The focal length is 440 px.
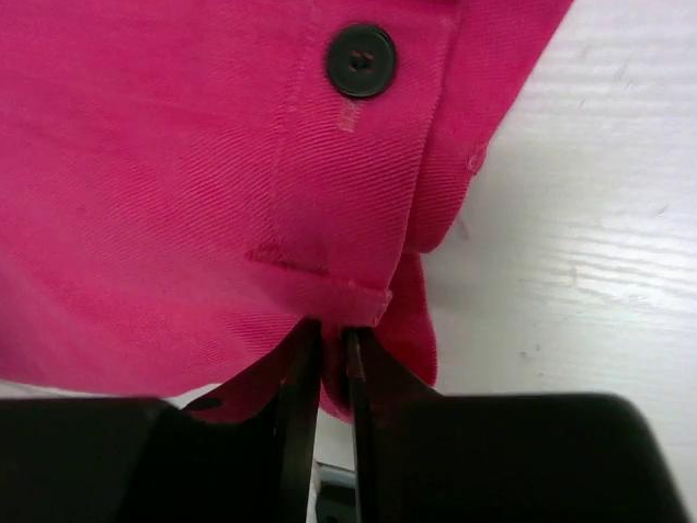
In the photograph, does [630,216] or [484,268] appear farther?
[484,268]

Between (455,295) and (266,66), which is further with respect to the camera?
(455,295)

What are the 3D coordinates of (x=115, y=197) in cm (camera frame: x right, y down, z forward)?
(-8.2, -2.2, 15.3)

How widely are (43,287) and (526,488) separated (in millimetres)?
228

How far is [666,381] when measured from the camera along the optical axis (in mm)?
148

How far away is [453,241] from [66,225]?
5.79 inches

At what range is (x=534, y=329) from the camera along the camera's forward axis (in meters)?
0.156

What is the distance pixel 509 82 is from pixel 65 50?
147 millimetres

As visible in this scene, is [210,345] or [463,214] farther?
[210,345]

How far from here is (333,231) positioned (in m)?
0.130

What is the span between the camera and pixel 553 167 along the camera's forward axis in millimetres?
133

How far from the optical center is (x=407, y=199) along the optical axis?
4.87 inches

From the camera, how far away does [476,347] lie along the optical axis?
166 millimetres

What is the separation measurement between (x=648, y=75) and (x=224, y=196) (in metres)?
0.127

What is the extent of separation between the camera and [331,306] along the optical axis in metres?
0.134

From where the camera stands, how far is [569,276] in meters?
0.145

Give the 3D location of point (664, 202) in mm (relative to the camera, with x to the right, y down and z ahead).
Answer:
(95, -18, 128)

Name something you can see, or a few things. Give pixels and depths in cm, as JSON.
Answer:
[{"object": "round black button", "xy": [361, 60], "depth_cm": 11.9}]
